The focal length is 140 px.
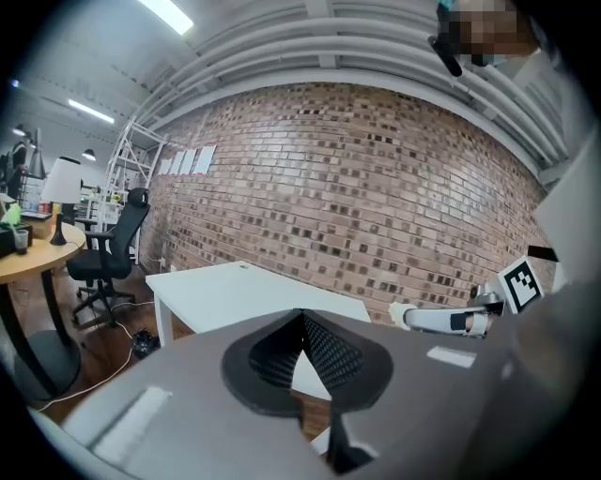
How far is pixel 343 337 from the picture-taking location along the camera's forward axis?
6.5 cm

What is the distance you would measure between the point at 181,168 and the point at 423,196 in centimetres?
216.2

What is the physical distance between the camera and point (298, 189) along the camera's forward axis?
0.857m

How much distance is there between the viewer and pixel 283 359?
77 mm

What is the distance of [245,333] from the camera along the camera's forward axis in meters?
0.069

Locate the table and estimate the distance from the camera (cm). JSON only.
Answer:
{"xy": [235, 292], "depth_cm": 50.2}

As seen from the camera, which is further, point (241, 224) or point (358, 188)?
point (241, 224)

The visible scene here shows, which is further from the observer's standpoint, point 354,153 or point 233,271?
point 354,153

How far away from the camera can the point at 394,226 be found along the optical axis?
0.712m

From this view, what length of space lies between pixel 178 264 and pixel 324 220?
139.6cm

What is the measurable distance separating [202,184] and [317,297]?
130.3 cm

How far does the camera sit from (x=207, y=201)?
104.5 centimetres

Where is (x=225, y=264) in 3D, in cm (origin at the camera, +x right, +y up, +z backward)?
(-42.5, -15.0, -75.7)

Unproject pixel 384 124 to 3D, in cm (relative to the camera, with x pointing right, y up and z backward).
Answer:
(59.1, 80.0, -73.0)

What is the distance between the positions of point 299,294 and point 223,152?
1285 millimetres

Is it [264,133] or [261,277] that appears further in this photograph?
[264,133]

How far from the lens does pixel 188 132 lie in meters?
1.228

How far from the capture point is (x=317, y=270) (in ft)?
2.658
